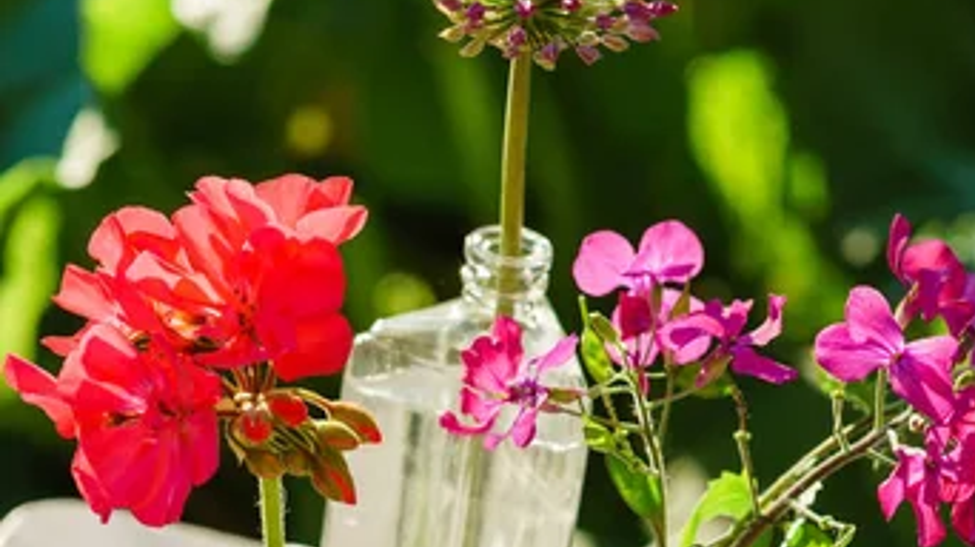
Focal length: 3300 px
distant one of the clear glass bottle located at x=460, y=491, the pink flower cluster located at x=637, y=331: The clear glass bottle
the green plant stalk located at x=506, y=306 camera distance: 792 millimeters
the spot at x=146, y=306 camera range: 681 millimeters
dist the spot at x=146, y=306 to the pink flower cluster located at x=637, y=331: 109 millimeters
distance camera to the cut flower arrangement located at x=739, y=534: 745 millimeters
